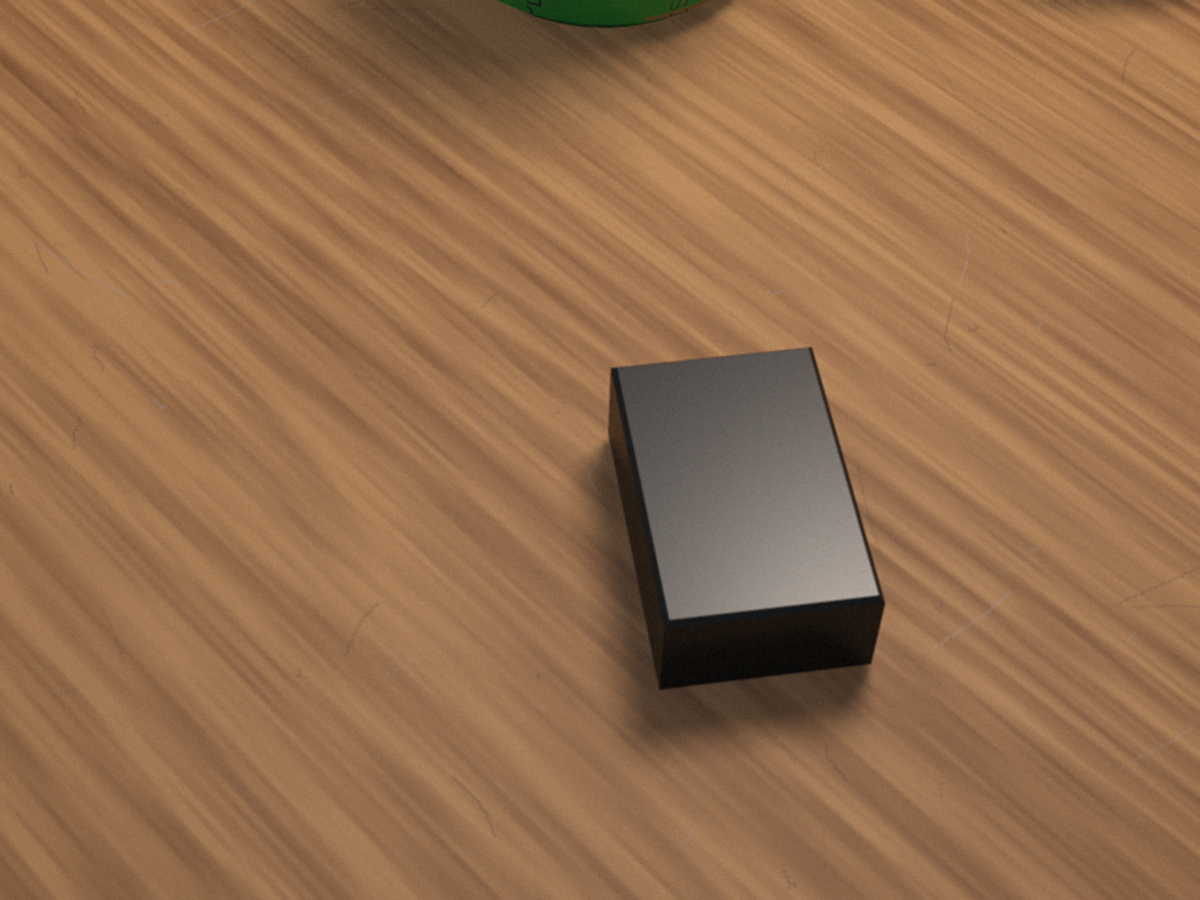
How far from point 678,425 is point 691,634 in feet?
0.141

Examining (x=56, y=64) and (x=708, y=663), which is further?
(x=56, y=64)

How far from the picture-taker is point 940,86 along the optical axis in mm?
463

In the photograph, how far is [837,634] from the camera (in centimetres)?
35.6

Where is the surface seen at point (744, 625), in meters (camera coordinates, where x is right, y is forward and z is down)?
(0.025, 0.349, 0.030)

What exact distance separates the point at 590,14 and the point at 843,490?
5.98 inches

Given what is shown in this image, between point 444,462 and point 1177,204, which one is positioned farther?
point 1177,204

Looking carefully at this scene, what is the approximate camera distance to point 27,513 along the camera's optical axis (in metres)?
0.384

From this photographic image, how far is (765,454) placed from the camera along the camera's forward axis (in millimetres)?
368

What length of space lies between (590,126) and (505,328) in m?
0.063

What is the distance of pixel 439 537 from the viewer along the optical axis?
383 mm

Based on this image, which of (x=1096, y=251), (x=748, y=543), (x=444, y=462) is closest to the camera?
(x=748, y=543)

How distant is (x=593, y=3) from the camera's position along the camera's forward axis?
46.0 centimetres

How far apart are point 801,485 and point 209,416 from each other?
0.389 feet

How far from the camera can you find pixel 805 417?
0.374 metres

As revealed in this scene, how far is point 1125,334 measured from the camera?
0.417m

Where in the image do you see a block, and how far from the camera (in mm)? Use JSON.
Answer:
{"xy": [741, 519], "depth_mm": 359}

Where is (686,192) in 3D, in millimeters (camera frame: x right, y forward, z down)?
(19, 440, -56)
